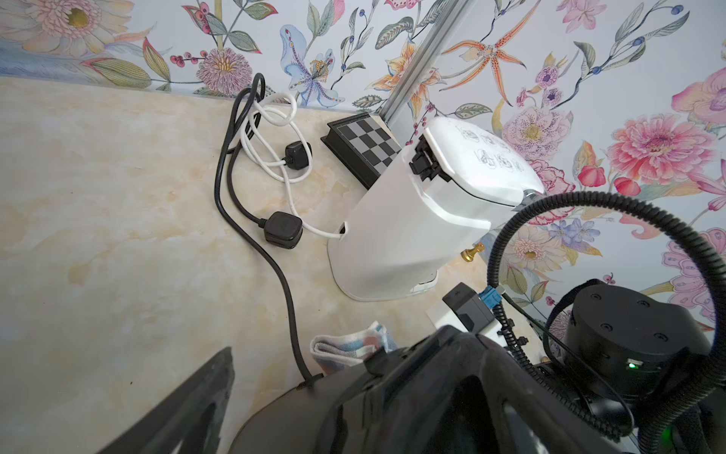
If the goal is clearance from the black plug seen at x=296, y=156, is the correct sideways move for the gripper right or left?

right

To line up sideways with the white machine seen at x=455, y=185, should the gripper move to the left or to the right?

right

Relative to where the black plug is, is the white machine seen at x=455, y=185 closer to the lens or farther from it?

closer

